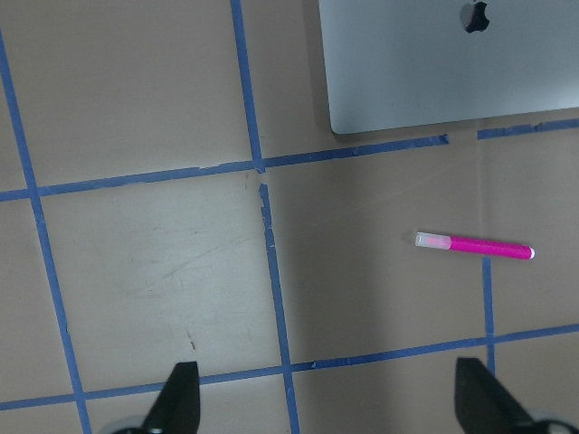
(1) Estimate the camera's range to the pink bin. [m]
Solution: Not in view
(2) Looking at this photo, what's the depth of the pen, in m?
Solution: 0.462 meters
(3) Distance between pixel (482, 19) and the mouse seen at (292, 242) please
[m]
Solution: Mouse not visible
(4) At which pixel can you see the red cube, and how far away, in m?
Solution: Not in the image
